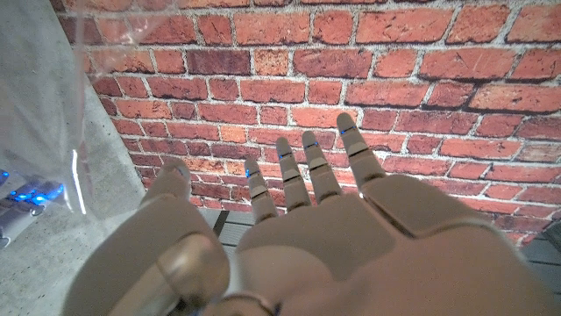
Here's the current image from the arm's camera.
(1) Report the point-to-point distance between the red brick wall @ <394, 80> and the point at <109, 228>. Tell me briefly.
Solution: Estimated: 111.0 cm.
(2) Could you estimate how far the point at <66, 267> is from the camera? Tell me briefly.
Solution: Maybe 66.5 cm.
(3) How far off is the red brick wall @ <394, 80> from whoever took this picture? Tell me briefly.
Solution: Roughly 47.6 cm.
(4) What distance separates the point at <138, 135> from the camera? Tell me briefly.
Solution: It's about 71.7 cm away.
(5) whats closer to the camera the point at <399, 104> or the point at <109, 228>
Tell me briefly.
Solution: I'd say the point at <399, 104>.
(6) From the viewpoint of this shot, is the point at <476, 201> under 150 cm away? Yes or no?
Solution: yes
